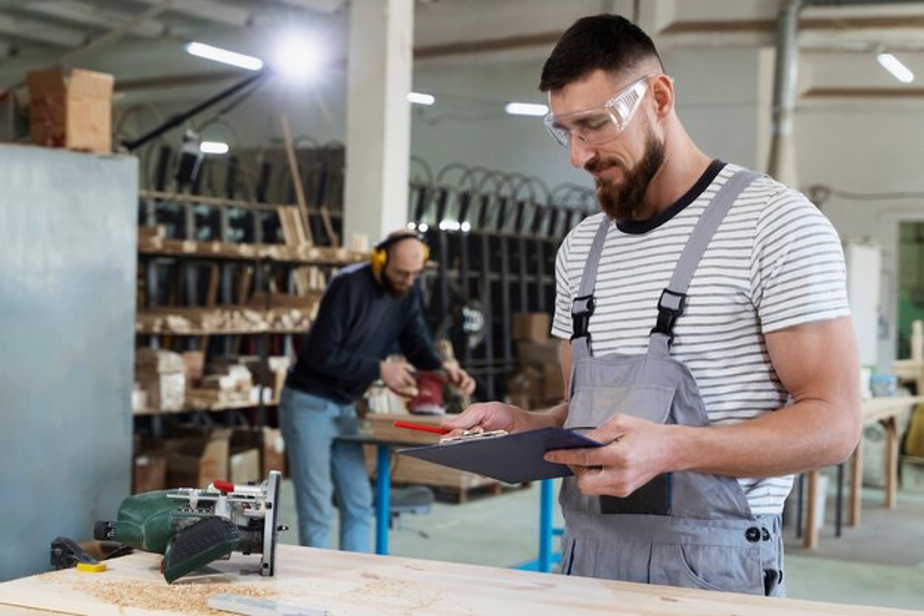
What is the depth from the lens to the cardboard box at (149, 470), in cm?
616.0
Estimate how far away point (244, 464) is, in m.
6.941
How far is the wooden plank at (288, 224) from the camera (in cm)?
807.8
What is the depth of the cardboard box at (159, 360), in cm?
624.6
